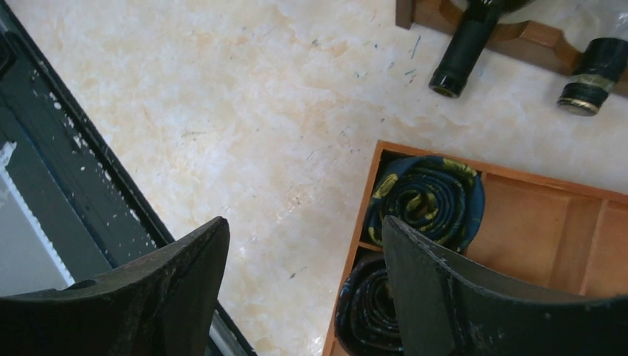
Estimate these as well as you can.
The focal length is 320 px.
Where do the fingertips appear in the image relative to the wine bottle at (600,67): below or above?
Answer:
Below
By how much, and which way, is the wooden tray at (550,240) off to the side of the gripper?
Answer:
Right by 21.0 cm
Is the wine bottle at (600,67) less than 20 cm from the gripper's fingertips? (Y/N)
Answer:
N
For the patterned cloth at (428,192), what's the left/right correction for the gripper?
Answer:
Right by 9.9 cm
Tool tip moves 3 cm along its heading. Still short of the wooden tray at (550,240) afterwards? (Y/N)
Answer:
Y
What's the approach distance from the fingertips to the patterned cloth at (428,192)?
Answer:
About 8.3 cm
